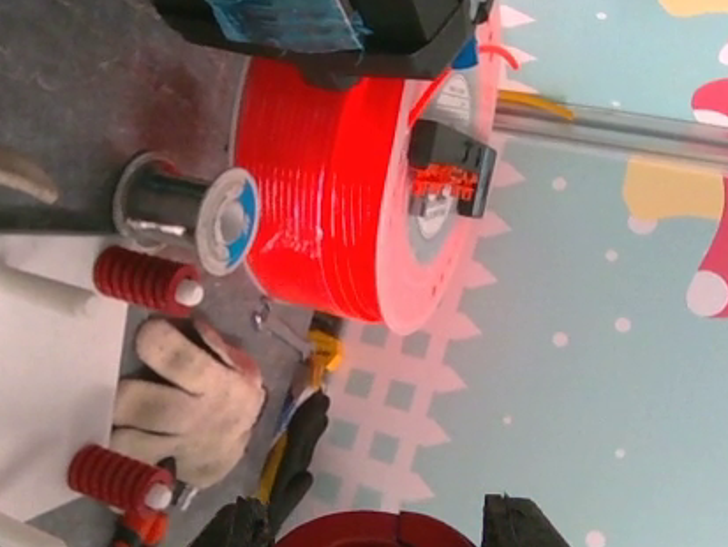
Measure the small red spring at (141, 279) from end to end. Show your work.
Actual span ≈ 6.2 cm
Edges: (94, 266), (199, 295)
Apparent span = √((199 − 94)² + (295 − 266)²) = 109 px
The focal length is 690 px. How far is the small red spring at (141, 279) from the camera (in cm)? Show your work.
Depth = focal length × actual span / apparent span = 690 × 6.2 / 109 = 39.2 cm
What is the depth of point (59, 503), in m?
0.402
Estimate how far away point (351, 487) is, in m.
0.794
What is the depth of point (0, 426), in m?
0.344
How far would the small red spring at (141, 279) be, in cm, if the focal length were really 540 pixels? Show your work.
Depth = focal length × actual span / apparent span = 540 × 6.2 / 109 = 30.7 cm
